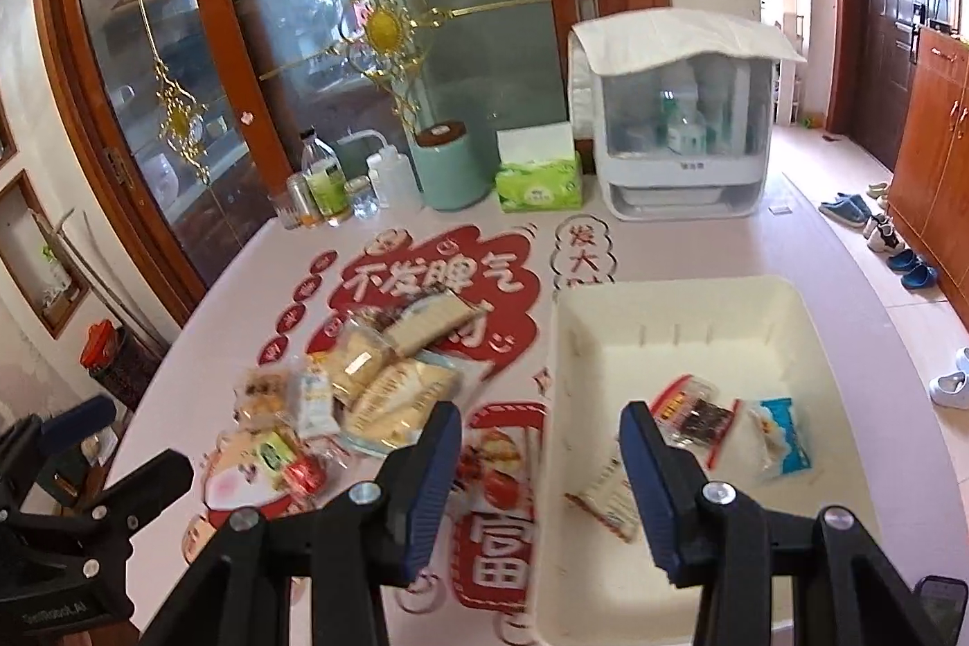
Q: If you set the white appliance @ [670, 91] next to the green tissue box @ [524, 185] on a table, which would be smaller?
A: green tissue box
Q: Does the white appliance @ [670, 91] need moving right or left to be centred horizontally in the frame?
A: left
Q: Which horizontal direction in the frame leads the white appliance @ [670, 91] to the green tissue box @ [524, 185]?
A: left
Q: To get the white appliance @ [670, 91] over to the teal canister @ [455, 179], would it have to go right or left in the image?
A: left
